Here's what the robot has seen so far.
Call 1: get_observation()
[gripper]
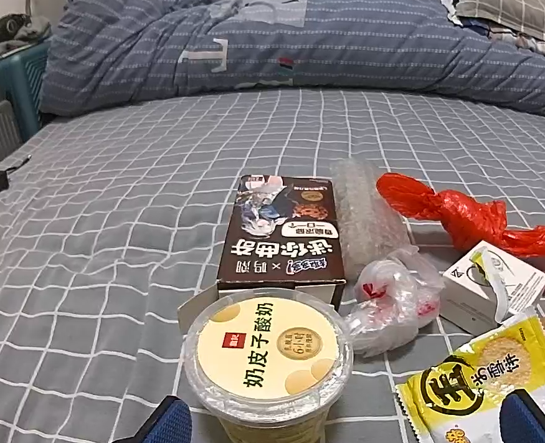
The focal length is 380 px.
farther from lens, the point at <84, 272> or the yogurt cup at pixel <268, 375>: The point at <84, 272>
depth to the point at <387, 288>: 24.8 cm
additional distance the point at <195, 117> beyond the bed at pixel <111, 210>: 33.6 cm
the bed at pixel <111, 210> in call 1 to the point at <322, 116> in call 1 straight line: 45.0 cm
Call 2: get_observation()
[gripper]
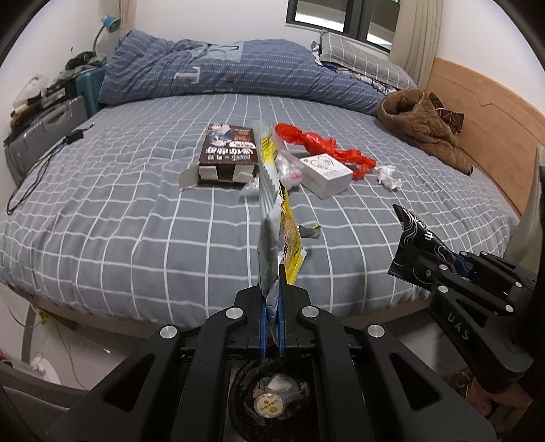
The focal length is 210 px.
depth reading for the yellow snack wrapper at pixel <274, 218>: 7.7 cm
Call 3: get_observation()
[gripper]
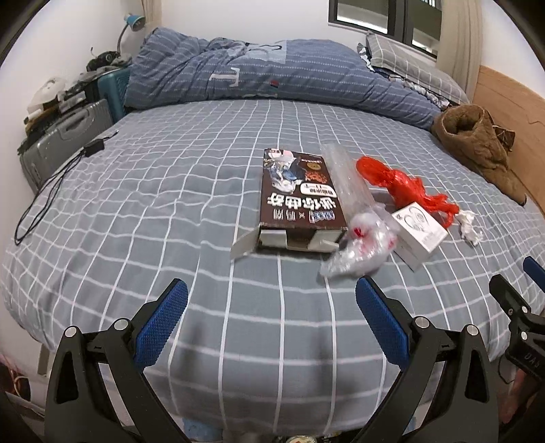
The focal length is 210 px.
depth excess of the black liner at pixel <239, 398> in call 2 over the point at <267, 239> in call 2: 24.2 cm
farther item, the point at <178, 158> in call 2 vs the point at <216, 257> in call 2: The point at <178, 158> in call 2
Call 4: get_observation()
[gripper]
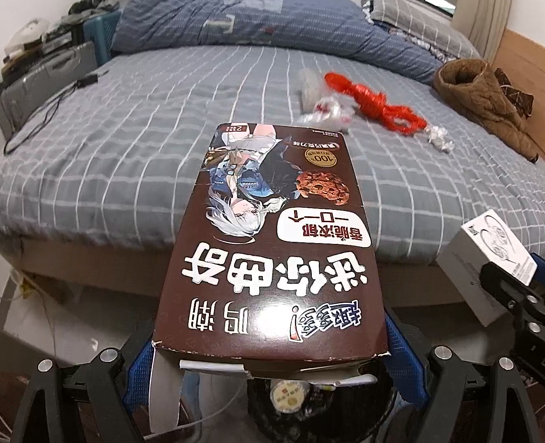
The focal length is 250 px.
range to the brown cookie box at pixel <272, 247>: 10.4 cm
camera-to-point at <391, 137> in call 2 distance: 69.4 cm
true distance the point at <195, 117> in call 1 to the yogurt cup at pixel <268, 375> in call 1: 70.8 cm
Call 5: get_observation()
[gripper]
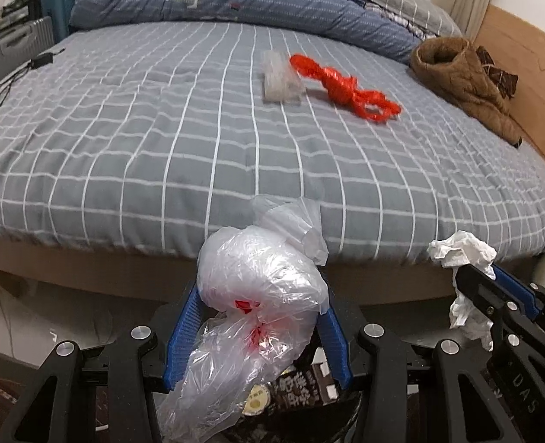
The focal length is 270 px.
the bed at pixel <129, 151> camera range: 26.6 cm
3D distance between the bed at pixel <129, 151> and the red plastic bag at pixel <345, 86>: 35.1 cm
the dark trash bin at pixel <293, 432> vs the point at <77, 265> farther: The dark trash bin at pixel <293, 432>
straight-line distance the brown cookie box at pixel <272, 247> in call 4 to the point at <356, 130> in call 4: 36.4 cm
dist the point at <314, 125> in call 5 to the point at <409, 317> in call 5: 72.3 cm
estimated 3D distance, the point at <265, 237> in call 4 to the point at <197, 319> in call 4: 4.4 cm
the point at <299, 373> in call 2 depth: 49.4 cm
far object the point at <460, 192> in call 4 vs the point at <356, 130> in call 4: The point at <356, 130> in call 4
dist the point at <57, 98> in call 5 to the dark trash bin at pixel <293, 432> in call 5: 73.6 cm
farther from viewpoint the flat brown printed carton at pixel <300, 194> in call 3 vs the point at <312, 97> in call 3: The point at <312, 97> in call 3
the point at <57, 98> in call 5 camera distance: 31.2 cm
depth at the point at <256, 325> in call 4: 8.2 cm
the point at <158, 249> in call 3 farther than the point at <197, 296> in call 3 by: 3.9 cm
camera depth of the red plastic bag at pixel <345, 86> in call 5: 39.8 cm
